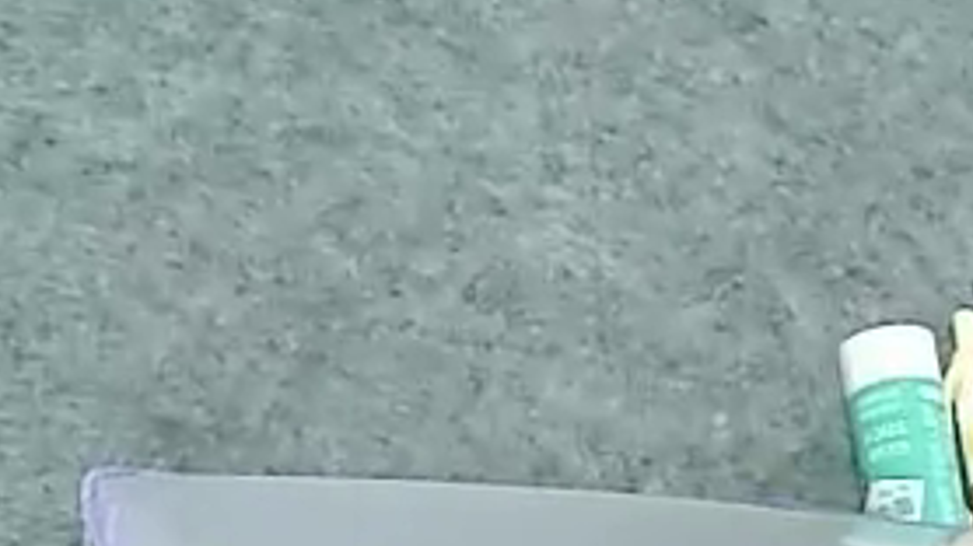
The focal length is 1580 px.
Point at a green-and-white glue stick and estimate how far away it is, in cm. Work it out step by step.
Position in the image: (887, 365)
Edges: (851, 439), (951, 420)
Size in the image = sqrt((951 - 851)**2 + (439 - 420)**2) = 102 px
Real size ~ 2.0 cm
Depth = focal length * real size / size in the image = 1580 * 2.0 / 102 = 31.0 cm
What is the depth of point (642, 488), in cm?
32.8
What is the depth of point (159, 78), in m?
0.346
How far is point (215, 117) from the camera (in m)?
0.345
